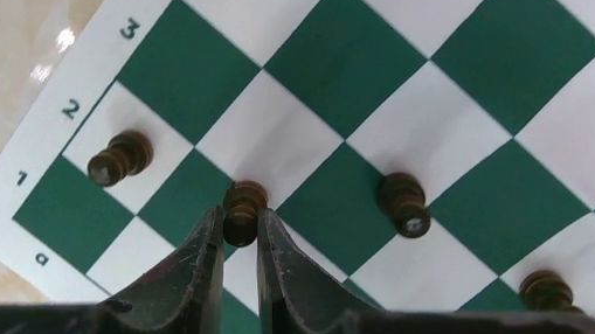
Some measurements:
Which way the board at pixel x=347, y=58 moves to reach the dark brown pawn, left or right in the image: left.
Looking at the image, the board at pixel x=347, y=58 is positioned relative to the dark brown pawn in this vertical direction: up.
